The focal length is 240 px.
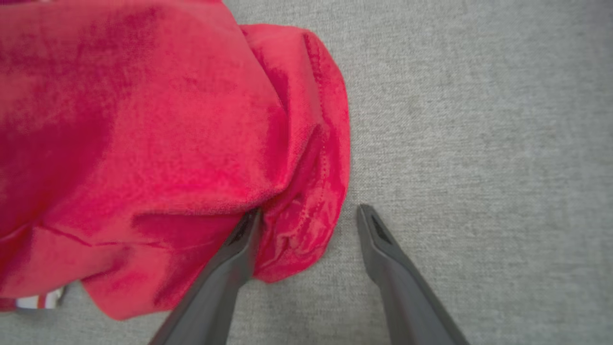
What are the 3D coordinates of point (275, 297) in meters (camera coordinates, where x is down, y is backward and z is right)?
(0.043, -0.096, -0.012)

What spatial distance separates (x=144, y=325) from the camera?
0.360 ft

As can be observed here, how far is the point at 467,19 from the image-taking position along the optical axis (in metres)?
0.105

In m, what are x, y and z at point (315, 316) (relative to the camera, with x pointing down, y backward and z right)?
(0.048, -0.091, 0.004)

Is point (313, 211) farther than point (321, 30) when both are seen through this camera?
No

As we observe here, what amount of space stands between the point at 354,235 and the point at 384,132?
1.77 inches

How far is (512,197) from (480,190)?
0.011m

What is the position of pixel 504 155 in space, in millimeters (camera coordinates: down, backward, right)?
(-13, -86, 75)

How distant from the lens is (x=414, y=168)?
0.093 m

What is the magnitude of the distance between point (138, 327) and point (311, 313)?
8.6 cm

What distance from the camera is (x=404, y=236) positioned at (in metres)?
0.089

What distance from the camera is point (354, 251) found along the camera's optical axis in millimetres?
92

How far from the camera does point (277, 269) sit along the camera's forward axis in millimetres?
97

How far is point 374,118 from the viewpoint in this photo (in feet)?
0.336

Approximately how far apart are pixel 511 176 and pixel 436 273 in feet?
0.148

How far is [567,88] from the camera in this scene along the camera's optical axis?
0.087m

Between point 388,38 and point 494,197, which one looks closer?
point 494,197

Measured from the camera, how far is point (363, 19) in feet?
0.391

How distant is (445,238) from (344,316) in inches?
1.87

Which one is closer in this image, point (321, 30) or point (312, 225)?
point (312, 225)

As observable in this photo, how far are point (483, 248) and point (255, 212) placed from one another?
86mm
